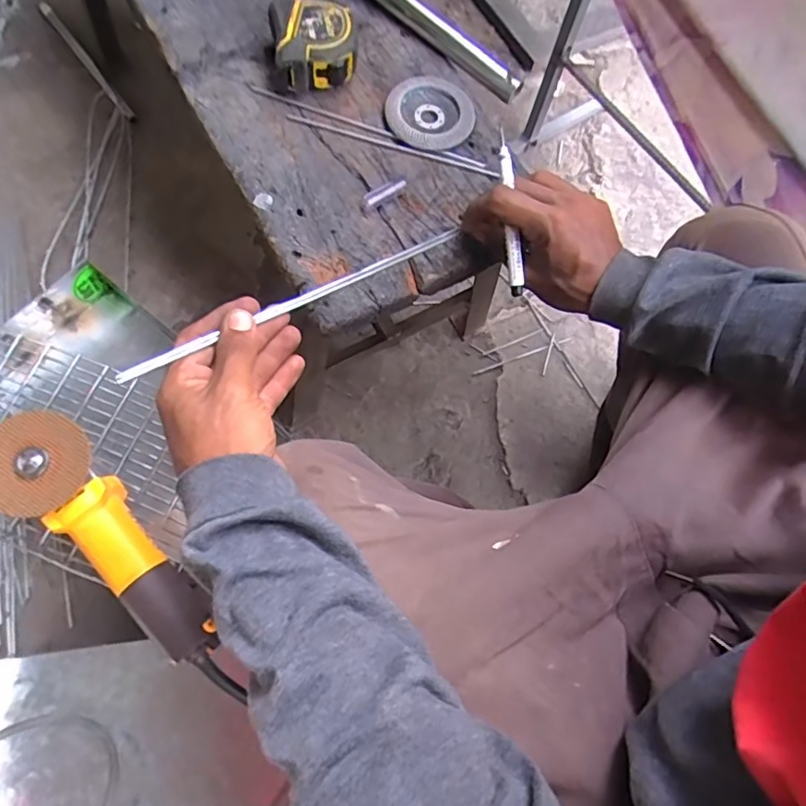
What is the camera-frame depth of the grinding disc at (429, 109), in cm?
51.7
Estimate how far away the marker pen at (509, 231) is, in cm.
43.0
